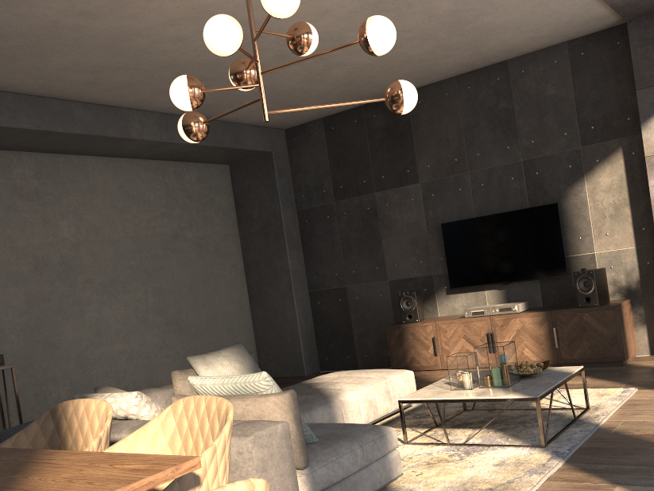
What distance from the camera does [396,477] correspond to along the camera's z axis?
3592 millimetres

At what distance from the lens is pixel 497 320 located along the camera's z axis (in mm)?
6777

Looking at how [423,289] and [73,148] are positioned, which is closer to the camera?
[73,148]

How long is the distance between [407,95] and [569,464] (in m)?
2.17

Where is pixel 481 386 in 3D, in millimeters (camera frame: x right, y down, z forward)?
(990, 898, 4423)

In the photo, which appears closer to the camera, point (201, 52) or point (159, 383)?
point (201, 52)

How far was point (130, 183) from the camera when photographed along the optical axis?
7721 mm

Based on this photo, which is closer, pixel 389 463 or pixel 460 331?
pixel 389 463

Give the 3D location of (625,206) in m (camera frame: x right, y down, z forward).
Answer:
(2.79, -0.36, 6.56)

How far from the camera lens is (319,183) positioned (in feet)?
28.2

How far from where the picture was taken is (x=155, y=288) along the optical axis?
25.5ft

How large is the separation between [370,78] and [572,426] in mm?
4112

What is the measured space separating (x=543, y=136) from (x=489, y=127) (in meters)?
0.57

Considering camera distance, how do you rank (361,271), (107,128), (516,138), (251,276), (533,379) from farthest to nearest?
(251,276), (361,271), (516,138), (107,128), (533,379)

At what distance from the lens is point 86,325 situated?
6989 millimetres

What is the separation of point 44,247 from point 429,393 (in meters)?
4.16

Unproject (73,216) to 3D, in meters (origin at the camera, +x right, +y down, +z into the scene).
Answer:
(-2.53, -0.28, 7.07)

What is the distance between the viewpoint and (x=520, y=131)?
711cm

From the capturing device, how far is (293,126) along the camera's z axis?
8.77 metres

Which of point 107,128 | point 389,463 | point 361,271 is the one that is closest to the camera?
point 389,463

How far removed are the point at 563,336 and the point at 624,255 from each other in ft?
3.20

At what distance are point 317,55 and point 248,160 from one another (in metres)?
5.19

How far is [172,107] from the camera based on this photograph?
7095 mm
